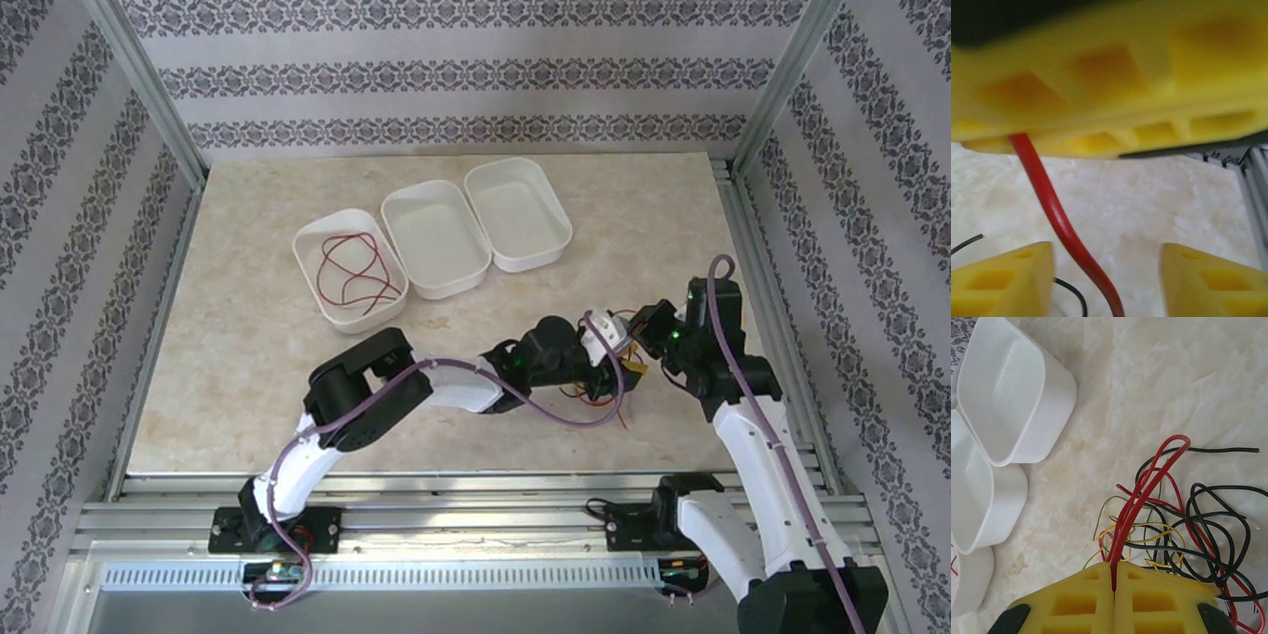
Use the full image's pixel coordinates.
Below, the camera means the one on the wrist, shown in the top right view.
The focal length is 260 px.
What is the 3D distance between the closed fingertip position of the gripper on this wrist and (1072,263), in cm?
12.3

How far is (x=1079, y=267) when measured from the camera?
20.1cm

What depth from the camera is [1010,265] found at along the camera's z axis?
72mm

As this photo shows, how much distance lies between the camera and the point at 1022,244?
0.676 feet

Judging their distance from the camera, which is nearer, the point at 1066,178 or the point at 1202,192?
the point at 1066,178

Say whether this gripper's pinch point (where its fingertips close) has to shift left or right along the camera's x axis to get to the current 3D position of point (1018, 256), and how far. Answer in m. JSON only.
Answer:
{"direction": "left", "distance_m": 0.027}

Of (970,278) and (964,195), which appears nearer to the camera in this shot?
(970,278)

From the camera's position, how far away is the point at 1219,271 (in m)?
0.07

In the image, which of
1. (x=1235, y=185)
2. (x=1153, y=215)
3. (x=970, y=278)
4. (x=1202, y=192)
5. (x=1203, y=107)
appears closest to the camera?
(x=1203, y=107)

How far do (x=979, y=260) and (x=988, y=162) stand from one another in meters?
0.11

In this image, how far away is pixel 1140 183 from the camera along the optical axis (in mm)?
297

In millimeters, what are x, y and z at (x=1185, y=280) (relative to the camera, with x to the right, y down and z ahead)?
(19, 31, 65)

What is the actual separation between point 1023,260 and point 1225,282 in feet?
0.19

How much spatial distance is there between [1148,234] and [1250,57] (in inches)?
8.92

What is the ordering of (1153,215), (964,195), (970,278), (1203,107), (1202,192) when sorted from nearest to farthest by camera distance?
(1203,107), (970,278), (964,195), (1153,215), (1202,192)

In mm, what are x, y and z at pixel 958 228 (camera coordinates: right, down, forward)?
(-121, 57, 204)

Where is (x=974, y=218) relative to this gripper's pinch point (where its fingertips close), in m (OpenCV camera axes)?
(-0.112, 0.015, 0.122)

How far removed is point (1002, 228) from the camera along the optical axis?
8.40 inches

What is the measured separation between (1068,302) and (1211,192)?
20.7cm

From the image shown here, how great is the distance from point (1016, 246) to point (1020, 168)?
0.09 meters

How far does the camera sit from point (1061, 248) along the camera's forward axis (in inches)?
8.34

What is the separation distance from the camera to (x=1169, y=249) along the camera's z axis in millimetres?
84

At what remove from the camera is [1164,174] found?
0.32 meters

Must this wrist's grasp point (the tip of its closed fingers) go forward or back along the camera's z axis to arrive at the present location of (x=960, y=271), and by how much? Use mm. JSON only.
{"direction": "back", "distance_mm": 25}

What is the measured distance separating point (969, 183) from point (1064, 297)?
5.48 inches

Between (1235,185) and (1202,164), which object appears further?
(1202,164)

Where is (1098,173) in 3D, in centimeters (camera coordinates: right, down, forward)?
(-1.3, 1.7, 29.3)
